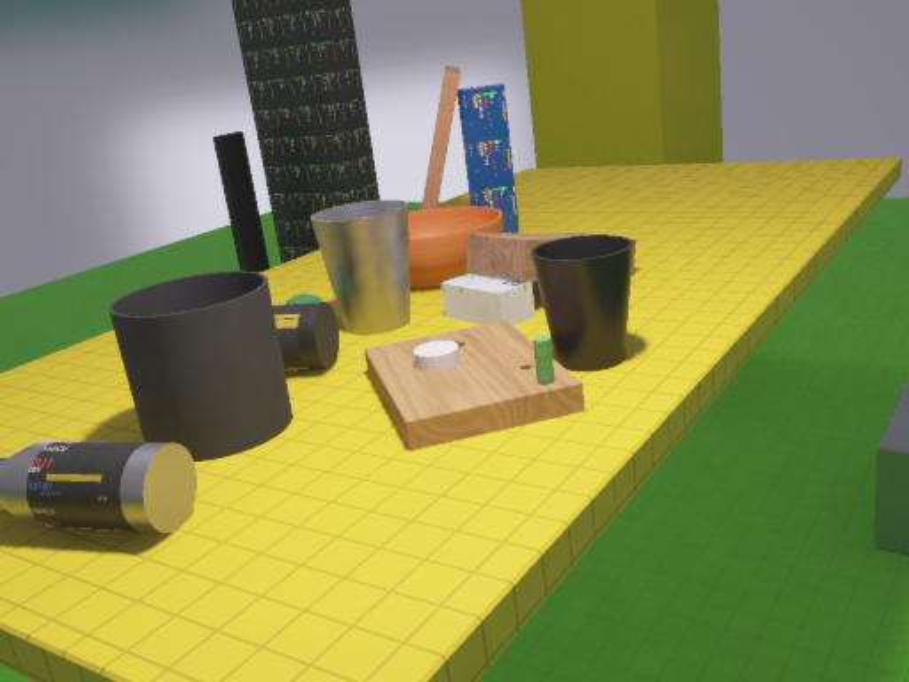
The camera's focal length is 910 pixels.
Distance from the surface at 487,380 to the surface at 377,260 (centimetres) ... 21.5
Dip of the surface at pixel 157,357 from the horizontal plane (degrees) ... 89
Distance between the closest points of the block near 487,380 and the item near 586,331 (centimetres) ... 1.3
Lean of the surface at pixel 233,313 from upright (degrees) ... 0
